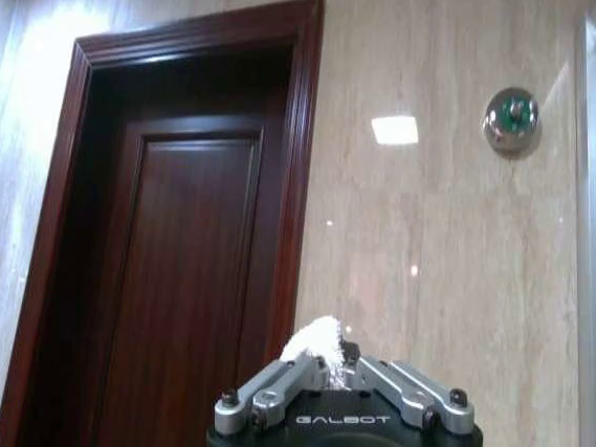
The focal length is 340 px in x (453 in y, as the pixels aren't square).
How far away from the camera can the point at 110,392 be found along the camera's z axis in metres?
0.98

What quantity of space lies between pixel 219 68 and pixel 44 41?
721mm

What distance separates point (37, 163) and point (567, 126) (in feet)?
4.64

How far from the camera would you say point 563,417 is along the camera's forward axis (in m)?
0.51

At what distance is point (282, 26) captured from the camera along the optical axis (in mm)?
841

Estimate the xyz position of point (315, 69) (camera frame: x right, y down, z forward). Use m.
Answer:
(0.042, -0.265, 0.794)

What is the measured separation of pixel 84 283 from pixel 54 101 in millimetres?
459

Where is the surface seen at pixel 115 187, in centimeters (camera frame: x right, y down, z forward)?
(-57.7, -8.4, 111.1)

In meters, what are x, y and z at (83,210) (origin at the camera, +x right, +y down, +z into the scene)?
(-0.654, -0.028, 1.069)

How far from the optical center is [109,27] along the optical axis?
1.10 m

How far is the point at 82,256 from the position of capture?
1.07 metres

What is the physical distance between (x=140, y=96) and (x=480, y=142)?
3.228ft

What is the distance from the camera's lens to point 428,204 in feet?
2.15

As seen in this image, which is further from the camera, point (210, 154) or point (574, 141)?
point (210, 154)

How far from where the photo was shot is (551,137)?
1.961ft

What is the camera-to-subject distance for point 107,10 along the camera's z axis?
112.2cm

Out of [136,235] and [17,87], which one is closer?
[136,235]

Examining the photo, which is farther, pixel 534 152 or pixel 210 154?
pixel 210 154

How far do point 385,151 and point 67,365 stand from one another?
3.391 feet

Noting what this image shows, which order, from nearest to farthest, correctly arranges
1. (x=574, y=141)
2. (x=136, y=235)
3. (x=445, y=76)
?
1. (x=574, y=141)
2. (x=445, y=76)
3. (x=136, y=235)

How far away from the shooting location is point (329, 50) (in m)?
0.80

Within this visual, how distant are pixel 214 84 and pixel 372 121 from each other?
500 mm

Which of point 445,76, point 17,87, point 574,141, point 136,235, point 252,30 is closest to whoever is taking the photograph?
point 574,141
